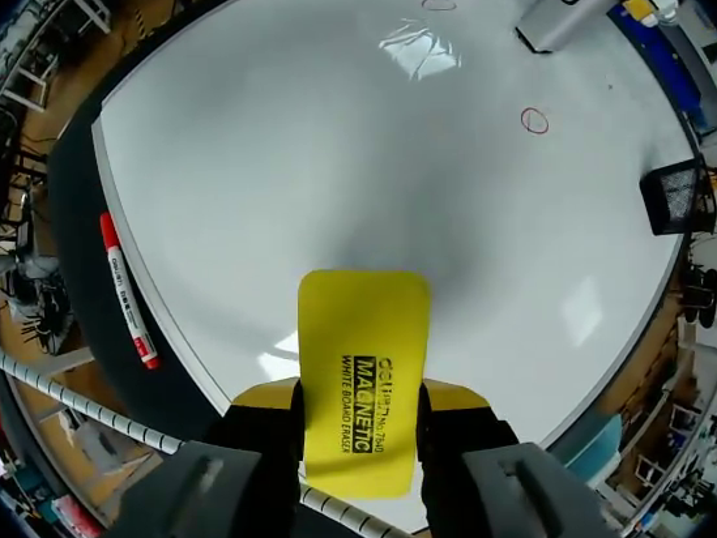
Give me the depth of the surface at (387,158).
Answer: The distance between the lens and the surface at (387,158) is 0.177 m.
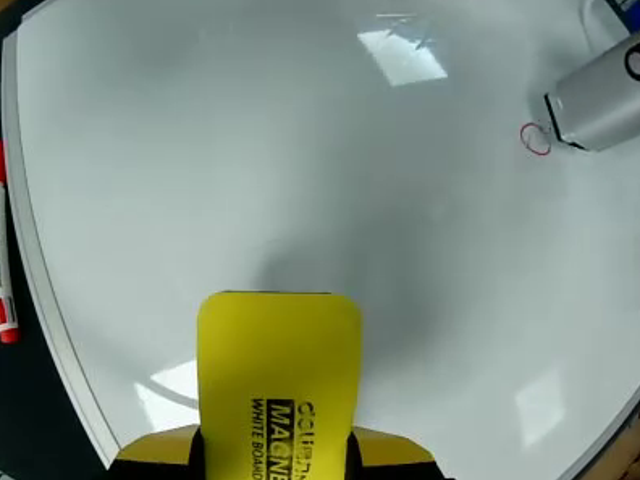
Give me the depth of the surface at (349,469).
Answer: The distance between the lens and the surface at (349,469) is 0.082 m.
